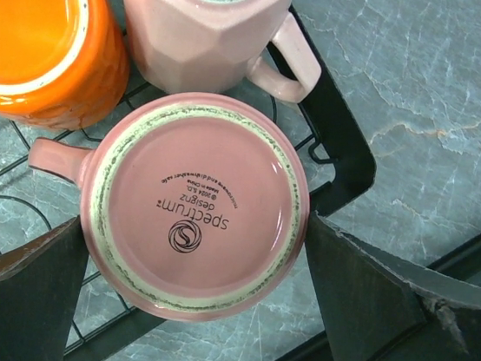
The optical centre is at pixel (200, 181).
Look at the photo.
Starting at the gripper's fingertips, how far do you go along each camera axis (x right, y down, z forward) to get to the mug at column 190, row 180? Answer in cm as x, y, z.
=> (-0.2, -1.7, -1.8)
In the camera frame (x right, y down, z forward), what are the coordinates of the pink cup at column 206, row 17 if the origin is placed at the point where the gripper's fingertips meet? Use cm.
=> (0.4, -7.9, -0.8)
